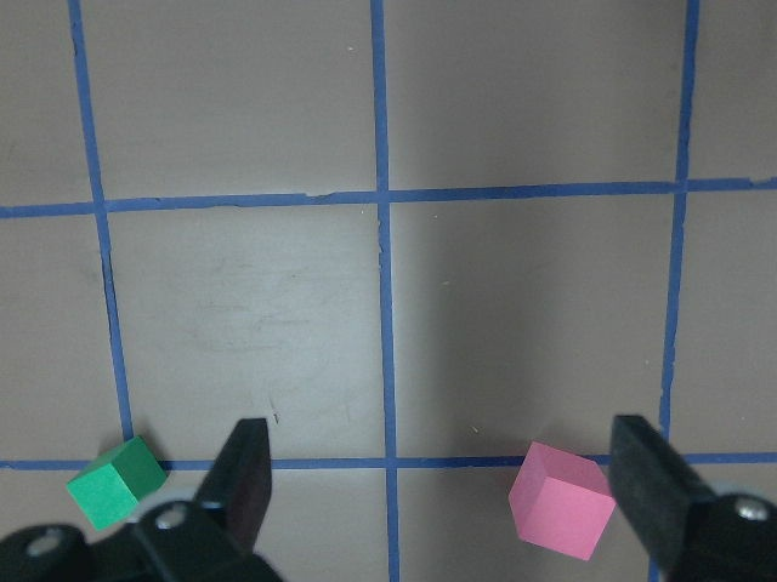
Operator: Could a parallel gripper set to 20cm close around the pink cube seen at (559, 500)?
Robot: Yes
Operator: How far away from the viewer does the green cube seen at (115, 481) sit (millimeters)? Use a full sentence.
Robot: Looking through the camera, the green cube seen at (115, 481) is about 468mm away.
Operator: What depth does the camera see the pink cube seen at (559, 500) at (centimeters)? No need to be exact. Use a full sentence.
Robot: The pink cube seen at (559, 500) appears at a camera distance of 44cm.
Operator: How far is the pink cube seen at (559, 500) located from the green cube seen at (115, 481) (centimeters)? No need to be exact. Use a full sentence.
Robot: A straight line from the pink cube seen at (559, 500) to the green cube seen at (115, 481) would be 36cm long.
